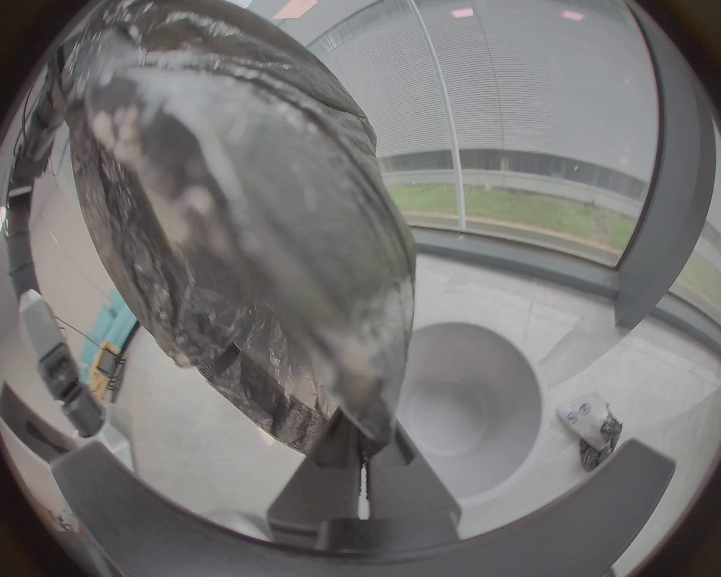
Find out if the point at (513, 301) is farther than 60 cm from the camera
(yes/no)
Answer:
no
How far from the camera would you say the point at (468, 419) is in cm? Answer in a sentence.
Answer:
The point at (468, 419) sits about 32.4 cm away.
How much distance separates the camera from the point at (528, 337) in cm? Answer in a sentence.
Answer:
It's 37.1 cm away.
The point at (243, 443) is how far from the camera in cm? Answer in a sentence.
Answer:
It's 45.6 cm away.
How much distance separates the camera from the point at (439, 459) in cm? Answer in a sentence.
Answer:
The depth is 30.0 cm.
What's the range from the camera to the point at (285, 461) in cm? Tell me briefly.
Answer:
Somewhere near 39.2 cm.
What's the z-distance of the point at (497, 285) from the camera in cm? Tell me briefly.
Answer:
Looks like 48.7 cm.
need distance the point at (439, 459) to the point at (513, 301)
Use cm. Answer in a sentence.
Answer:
I'd say 42.1 cm.
